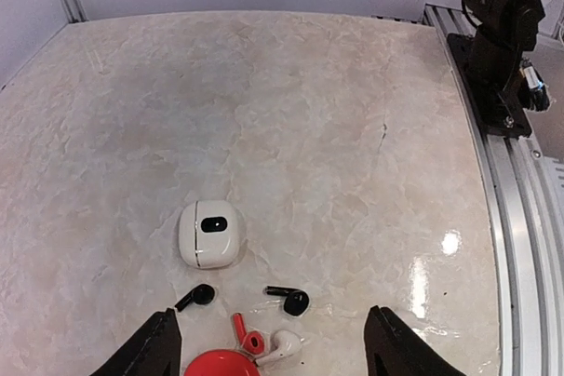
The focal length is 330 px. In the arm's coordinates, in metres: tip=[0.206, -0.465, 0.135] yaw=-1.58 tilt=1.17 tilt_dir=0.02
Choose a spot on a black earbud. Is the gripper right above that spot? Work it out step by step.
Black earbud: pixel (203, 294)
Spot straight below the gripper: (285, 364)
Gap right in the picture ~ -0.053 m
Gap up in the picture ~ 0.048 m
Picture right, in the arm's axes = (cos(yaw), sin(yaw)) = (cos(-1.58), sin(-1.58)) = (-0.009, -1.000)
Picture up, in the arm's axes = (-sin(yaw), cos(yaw)) = (1.000, -0.009)
Move = gap right * picture right + gap up * picture up = -0.053 * (-0.009, -1.000) + 0.048 * (1.000, -0.009) = (0.048, 0.053) m
Goal = tip + move = (0.206, -0.465) + (0.048, 0.053) = (0.254, -0.412) m
Length of the move = sqrt(0.048**2 + 0.053**2) = 0.072 m
Lined up (within 0.02 m)? 0.072 >= 0.02, so no
